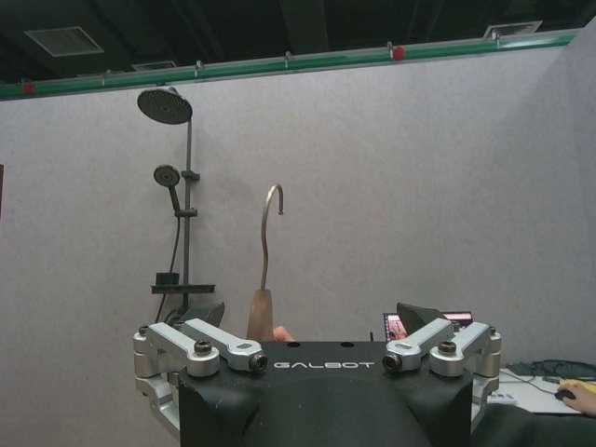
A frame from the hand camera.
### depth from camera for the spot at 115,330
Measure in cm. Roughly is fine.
181

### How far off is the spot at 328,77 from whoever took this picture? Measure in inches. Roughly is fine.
70

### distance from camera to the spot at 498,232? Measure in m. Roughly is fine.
1.64

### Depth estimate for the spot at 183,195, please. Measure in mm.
1855

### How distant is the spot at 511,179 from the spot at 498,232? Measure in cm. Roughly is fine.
26

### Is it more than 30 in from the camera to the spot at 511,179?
Yes

